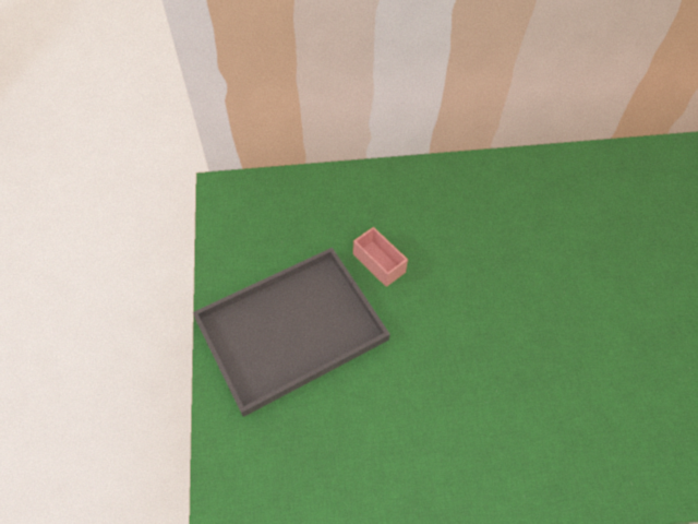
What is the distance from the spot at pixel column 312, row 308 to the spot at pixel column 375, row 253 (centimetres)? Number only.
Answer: 14.9
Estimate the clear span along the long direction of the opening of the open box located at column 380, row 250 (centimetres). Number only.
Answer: 7.9
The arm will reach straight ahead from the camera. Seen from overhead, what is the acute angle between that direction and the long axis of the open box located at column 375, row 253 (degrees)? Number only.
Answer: 41
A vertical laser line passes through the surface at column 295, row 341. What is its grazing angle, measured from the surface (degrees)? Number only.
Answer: 90
